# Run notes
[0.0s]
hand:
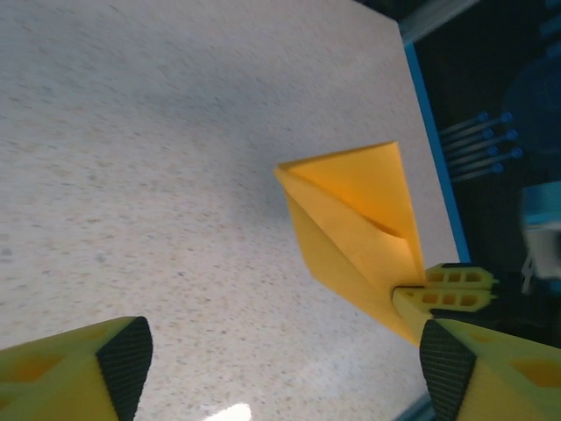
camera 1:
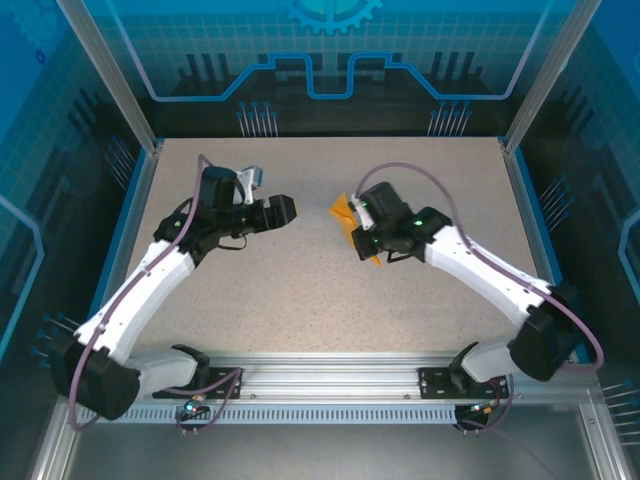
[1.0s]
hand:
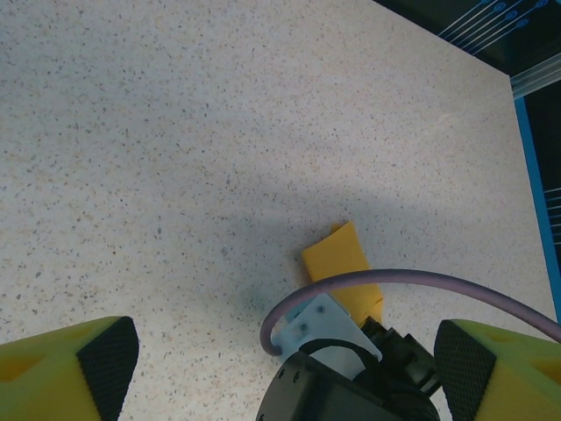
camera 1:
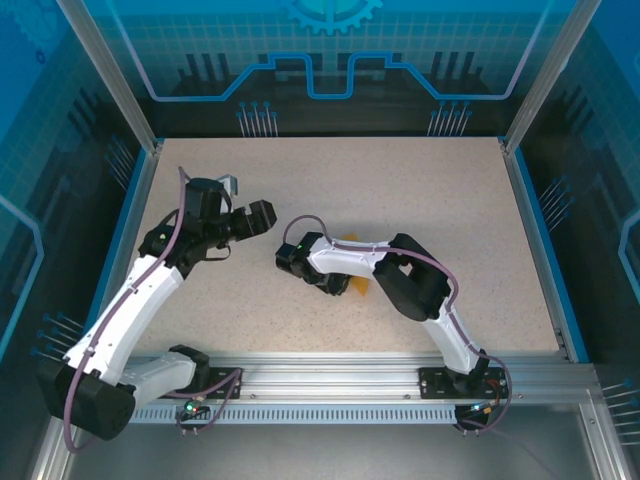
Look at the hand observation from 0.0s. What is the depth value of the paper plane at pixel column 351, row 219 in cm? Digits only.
23.3
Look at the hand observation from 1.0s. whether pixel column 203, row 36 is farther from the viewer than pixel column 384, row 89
No.
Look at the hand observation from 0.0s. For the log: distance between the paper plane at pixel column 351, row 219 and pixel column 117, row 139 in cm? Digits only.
23.4
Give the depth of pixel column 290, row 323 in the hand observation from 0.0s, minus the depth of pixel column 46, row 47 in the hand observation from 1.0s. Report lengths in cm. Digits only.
10.4
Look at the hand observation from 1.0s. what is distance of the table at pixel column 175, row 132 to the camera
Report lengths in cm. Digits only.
33.6
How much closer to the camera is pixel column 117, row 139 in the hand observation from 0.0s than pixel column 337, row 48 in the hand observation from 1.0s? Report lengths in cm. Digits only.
16.1
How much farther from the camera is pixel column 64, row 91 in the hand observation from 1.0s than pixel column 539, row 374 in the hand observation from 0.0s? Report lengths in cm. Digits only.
22.6
